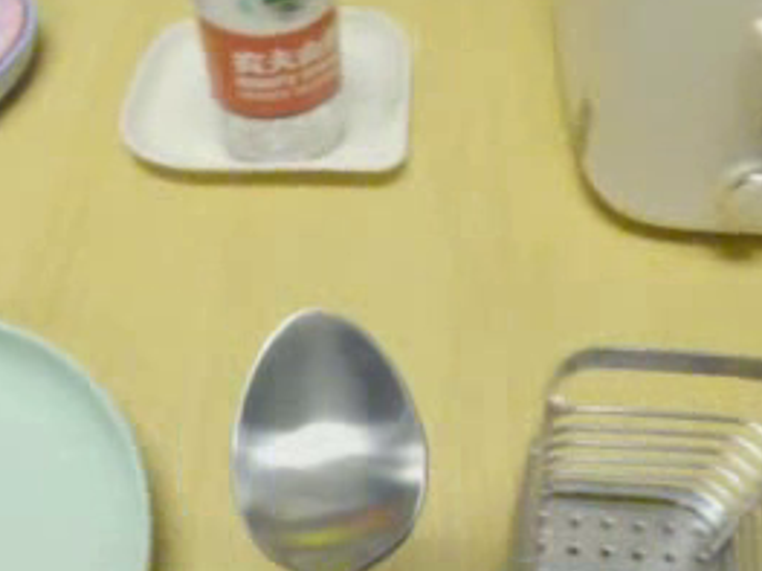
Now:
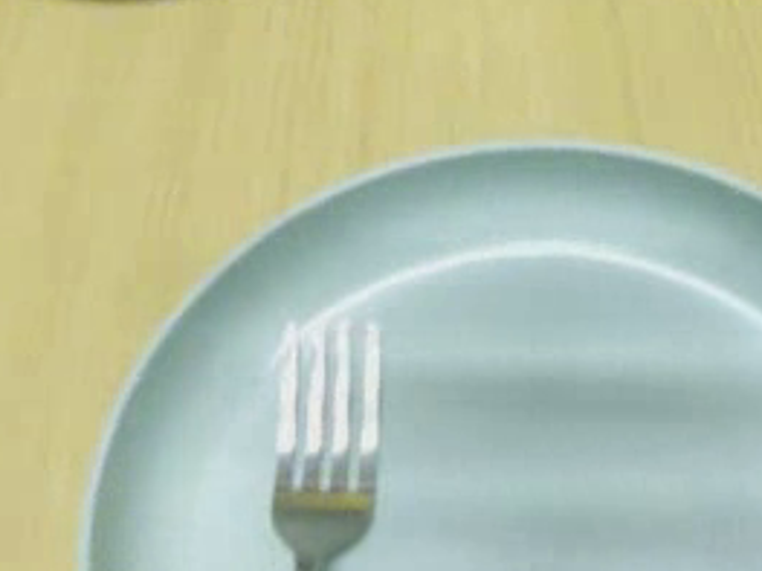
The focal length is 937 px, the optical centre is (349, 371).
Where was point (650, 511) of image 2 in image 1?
out of view
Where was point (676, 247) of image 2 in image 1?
[14, 386]
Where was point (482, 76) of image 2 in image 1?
out of view
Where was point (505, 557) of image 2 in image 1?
out of view
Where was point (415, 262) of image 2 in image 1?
out of view
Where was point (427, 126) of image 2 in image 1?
out of view
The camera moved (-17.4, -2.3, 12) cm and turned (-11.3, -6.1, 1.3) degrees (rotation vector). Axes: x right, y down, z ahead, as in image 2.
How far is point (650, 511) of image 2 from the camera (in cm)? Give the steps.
Same point in image 1: out of view, so can't triangulate
Estimated depth ≈ 20.7 cm
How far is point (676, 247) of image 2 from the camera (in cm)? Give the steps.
Same point in image 1: (14, 386)
Lens distortion: too large to triangulate
Estimated depth ≈ 22.6 cm
